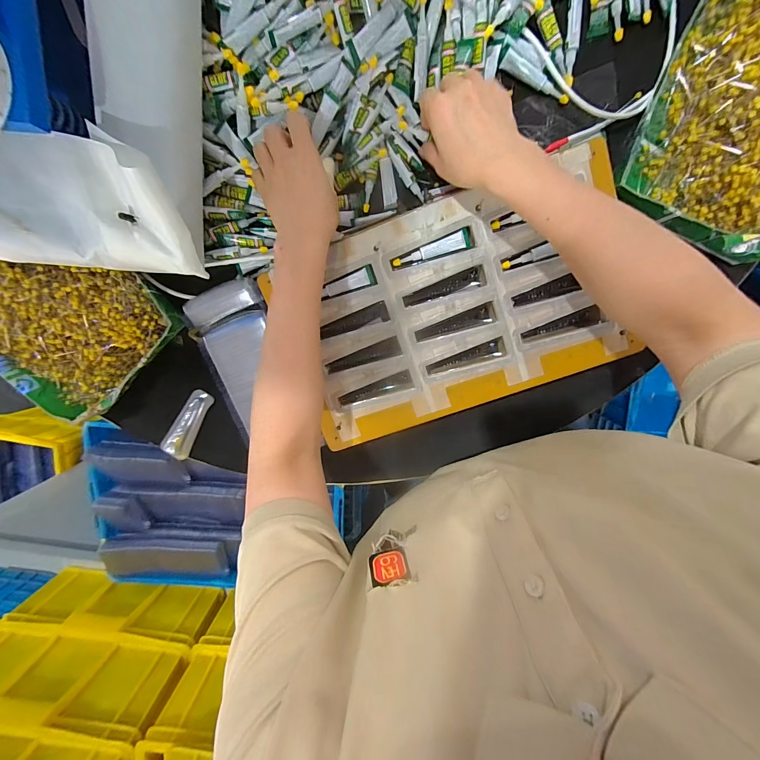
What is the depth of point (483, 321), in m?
0.355
